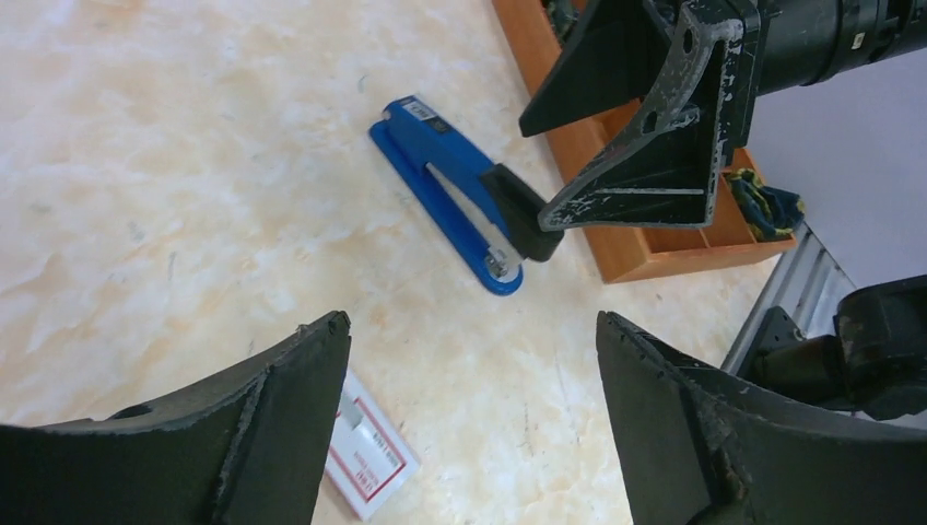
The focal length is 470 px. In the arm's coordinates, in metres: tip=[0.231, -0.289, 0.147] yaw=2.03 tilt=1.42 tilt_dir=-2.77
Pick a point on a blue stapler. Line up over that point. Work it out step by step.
Blue stapler: pixel (481, 202)
Spot straight below the gripper: (362, 406)
Offset right in the picture ≈ 0.051 m
Offset up in the picture ≈ 0.124 m
Picture right, in the arm's axes = (cos(yaw), sin(yaw)) = (cos(2.03), sin(2.03)) = (-0.443, 0.896)
Picture up, in the arm's axes = (-sin(yaw), cos(yaw)) = (-0.896, -0.443)
Move = offset right × picture right + offset up × picture up = 0.051 × (-0.443, 0.896) + 0.124 × (-0.896, -0.443) = (-0.134, -0.009) m
Goal = tip + move = (0.231, -0.289) + (-0.134, -0.009) = (0.097, -0.298) m
Length of the move = √((-0.134)² + (-0.009)²) = 0.134 m
Lined up before moving (within 0.02 m)? 0.134 ≥ 0.02, so no
